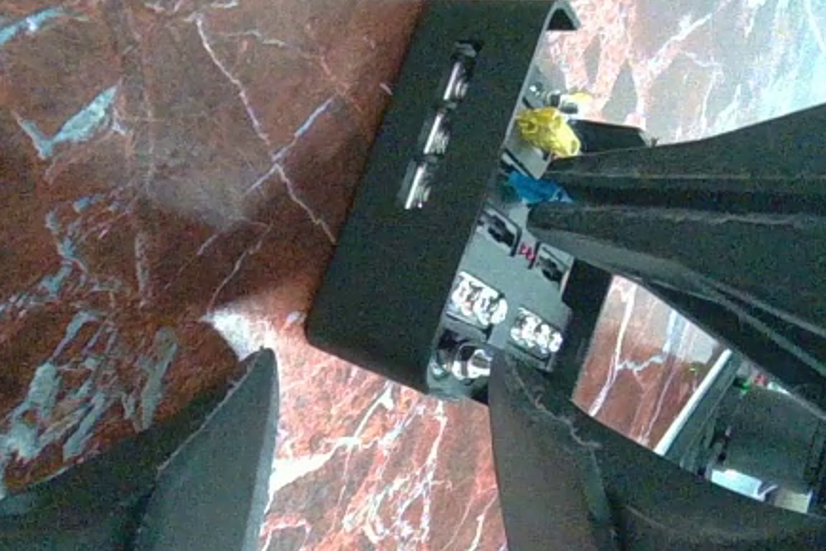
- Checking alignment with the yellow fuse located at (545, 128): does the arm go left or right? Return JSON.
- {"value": "right"}
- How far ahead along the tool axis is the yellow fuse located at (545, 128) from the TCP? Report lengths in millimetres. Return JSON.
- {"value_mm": 48}
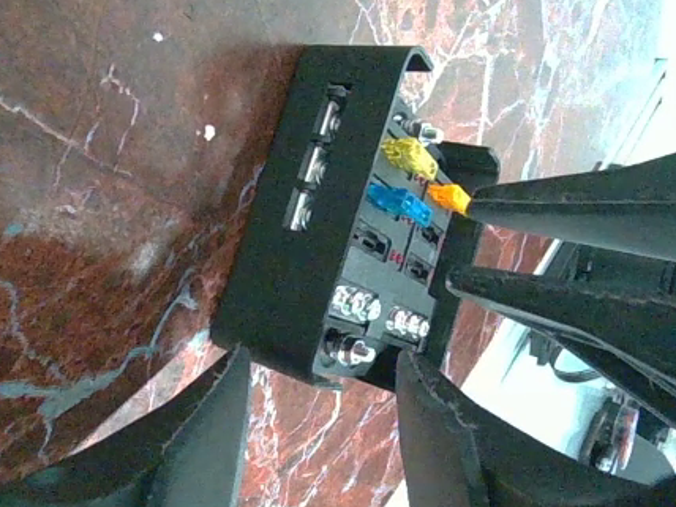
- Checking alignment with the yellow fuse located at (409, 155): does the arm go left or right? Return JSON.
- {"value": "right"}
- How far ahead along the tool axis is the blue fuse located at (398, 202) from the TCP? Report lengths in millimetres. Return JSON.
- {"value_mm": 40}
